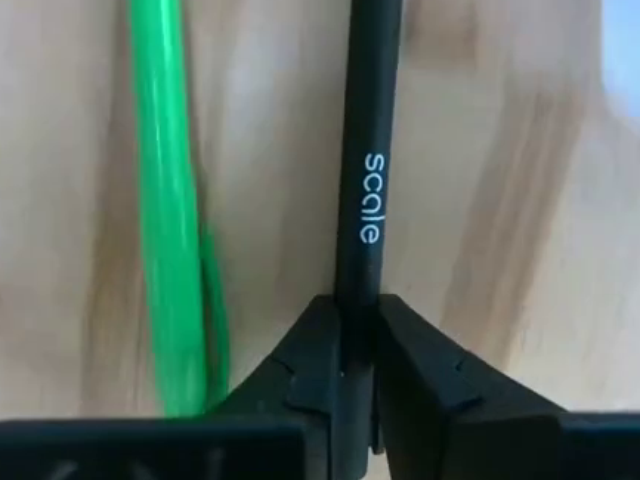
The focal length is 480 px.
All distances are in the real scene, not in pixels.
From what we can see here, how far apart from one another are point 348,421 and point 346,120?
0.210 ft

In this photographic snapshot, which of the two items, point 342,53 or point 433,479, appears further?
point 342,53

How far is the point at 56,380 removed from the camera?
0.11m

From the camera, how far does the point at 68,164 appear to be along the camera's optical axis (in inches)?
3.96

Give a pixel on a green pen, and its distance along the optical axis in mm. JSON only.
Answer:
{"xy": [166, 197], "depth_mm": 96}

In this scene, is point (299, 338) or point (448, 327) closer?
point (299, 338)

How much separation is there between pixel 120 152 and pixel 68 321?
1.58 inches

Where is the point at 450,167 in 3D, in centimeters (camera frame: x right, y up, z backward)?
(2.8, 1.6, -10.5)

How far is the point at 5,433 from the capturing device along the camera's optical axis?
0.03 meters

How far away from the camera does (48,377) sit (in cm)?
11.0

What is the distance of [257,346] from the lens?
0.364 ft

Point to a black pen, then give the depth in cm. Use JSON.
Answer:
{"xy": [365, 152], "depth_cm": 9.6}

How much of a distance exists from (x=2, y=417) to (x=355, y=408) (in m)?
0.08

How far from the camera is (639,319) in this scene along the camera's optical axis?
11.4 centimetres

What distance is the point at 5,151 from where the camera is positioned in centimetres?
9.9

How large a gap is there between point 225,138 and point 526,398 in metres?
0.07

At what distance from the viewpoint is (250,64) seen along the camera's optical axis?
0.10 meters

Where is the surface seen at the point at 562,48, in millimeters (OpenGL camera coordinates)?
(51, 40, -100)
